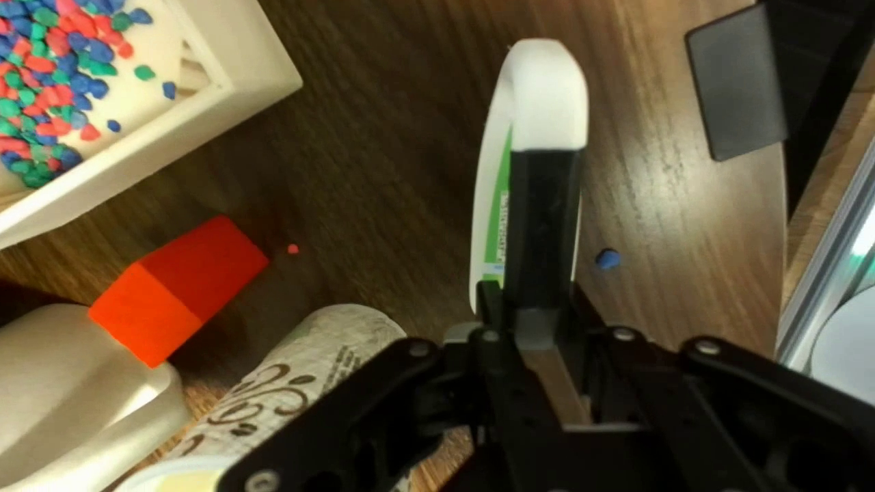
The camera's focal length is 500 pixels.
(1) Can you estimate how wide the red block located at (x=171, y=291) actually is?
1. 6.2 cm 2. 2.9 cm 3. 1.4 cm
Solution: 2. 2.9 cm
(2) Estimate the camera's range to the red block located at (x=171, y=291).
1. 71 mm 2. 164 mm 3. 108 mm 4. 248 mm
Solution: 2. 164 mm
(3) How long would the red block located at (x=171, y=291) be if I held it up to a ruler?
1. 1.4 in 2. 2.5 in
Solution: 2. 2.5 in
